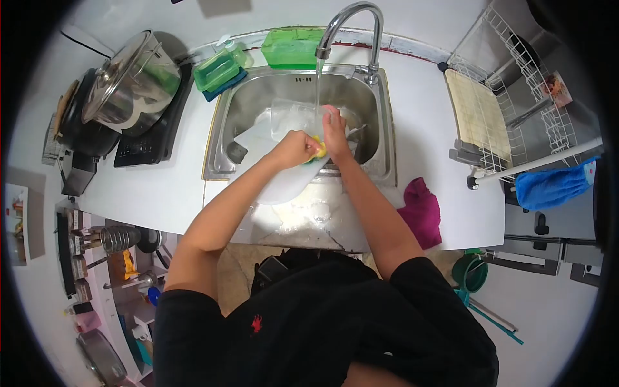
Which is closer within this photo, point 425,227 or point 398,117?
point 425,227

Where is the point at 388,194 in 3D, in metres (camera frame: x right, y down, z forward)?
(0.179, -0.023, 0.413)

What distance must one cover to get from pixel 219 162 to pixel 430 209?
521 millimetres

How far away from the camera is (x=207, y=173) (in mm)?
451

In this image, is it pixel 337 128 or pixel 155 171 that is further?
pixel 155 171

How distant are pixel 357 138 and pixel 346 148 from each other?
233 mm

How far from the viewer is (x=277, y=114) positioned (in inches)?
20.52

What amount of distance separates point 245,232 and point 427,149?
474 millimetres

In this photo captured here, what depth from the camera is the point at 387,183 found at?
41.6 cm

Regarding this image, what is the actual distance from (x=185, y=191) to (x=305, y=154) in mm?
331

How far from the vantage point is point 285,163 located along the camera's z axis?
0.36 metres

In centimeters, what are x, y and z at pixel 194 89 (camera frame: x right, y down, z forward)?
(-36.4, -37.2, 47.7)

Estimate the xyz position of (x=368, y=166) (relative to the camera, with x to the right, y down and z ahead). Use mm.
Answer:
(140, -87, 431)

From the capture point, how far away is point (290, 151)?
36.8 centimetres

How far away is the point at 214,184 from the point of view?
448 mm

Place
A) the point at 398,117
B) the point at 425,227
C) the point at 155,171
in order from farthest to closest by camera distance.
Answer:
1. the point at 155,171
2. the point at 398,117
3. the point at 425,227

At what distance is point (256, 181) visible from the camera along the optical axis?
31.7 cm

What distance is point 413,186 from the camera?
400 millimetres

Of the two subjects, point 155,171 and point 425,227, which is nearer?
point 425,227

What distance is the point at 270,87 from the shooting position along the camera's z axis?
531 millimetres

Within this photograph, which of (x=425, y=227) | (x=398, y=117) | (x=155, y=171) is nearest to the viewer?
(x=425, y=227)

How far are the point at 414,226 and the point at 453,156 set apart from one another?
204 mm

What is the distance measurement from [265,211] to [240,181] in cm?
12.3
